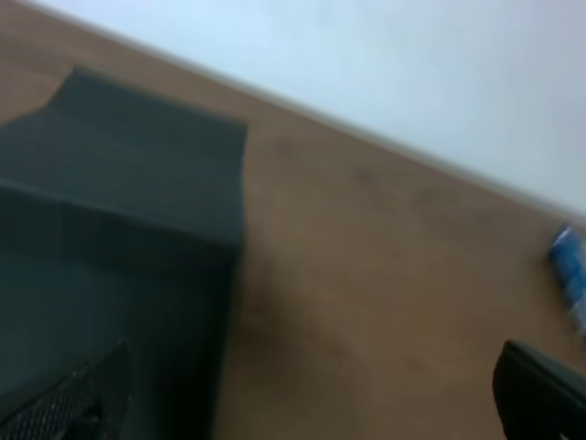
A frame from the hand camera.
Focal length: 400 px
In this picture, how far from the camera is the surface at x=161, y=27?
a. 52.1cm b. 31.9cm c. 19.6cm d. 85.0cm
a.

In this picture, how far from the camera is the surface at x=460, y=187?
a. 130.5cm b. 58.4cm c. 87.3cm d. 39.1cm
b.

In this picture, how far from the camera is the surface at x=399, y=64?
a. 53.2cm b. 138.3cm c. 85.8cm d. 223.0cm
a.

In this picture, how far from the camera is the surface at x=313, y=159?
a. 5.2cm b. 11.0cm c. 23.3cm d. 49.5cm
d.

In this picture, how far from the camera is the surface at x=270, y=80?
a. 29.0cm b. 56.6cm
b.

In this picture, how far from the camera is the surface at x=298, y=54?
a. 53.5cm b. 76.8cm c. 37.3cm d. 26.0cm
a.

